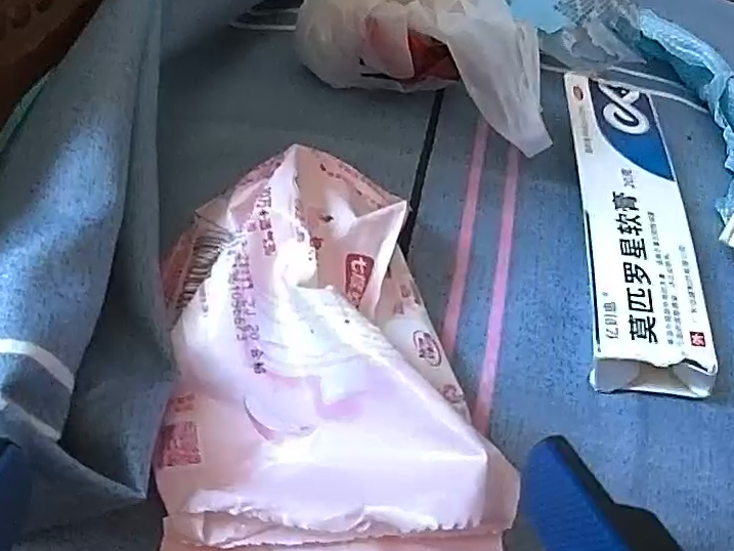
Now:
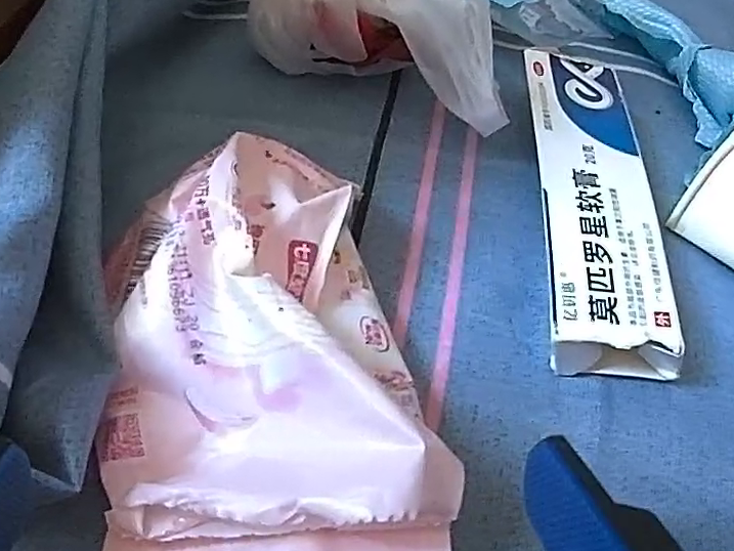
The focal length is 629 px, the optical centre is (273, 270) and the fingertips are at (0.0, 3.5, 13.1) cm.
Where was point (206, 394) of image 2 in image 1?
[265, 403]
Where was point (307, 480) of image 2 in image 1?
[370, 489]
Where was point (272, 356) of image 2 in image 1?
[336, 368]
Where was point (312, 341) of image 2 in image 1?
[378, 354]
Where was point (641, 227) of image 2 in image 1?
[677, 250]
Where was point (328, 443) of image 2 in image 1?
[391, 453]
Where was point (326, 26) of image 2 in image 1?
[376, 42]
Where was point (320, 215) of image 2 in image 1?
[377, 230]
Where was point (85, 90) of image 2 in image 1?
[142, 95]
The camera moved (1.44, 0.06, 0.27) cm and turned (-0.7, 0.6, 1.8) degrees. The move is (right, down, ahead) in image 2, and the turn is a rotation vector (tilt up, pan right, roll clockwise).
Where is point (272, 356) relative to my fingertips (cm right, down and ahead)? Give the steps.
Match in image 1: (336, 368)
Lens distortion: small
With the camera's turn undone = (336, 368) rotated by (0.7, -0.6, -1.8) degrees = (332, 358)
Disparity in x = 332 - 272 = 60 px
Pixels from centre = 332 - 273 = 59 px
Depth = (focal length * move right - pixels from centre * move ahead) / disparity = (629 * 1.44 - 59 * 0.27) / 60 = (905.76 - 15.93) / 60 = 889.83 / 60 = 14.8 cm
Right of the camera = (x - centre x) * depth / focal length = (272 - 273) * 14.8 / 629 = 0.0 cm
Down from the camera = (y - centre y) * depth / focal length = (356 - 270) * 14.8 / 629 = 2.0 cm
Offset = (right, down, depth) - fingertips = (0.0, 2.0, 14.8) - (0.0, 3.5, 13.1) = (0.0, -1.5, 1.7) cm
Between the fingers? no
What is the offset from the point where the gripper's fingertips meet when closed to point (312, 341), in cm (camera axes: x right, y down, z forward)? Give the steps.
Match in image 1: (378, 354)
Lens distortion: small
With the camera's turn undone = (378, 354) rotated by (0.7, -0.6, -1.8) degrees = (374, 343)
Disparity in x = 374 - 312 = 62 px
Pixels from centre = 374 - 273 = 101 px
Depth = (focal length * move right - pixels from centre * move ahead) / disparity = (629 * 1.44 - 101 * 0.27) / 62 = (905.76 - 27.27) / 62 = 878.49 / 62 = 14.2 cm
Right of the camera = (x - centre x) * depth / focal length = (312 - 273) * 14.2 / 629 = 0.9 cm
Down from the camera = (y - centre y) * depth / focal length = (341 - 270) * 14.2 / 629 = 1.6 cm
Offset = (right, down, depth) - fingertips = (0.9, 1.6, 14.2) - (0.0, 3.5, 13.1) = (0.9, -1.9, 1.1) cm
Between the fingers? no
